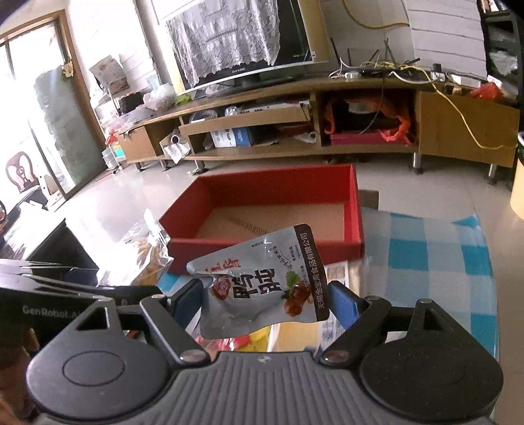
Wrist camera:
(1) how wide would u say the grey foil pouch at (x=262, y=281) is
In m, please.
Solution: 0.072
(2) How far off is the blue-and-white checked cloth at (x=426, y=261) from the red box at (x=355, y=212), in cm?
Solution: 11.6
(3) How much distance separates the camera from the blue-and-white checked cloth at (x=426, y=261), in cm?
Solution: 25.9
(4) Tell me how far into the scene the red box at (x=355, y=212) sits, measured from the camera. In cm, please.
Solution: 27.2
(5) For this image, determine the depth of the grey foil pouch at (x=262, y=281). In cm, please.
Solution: 13.9
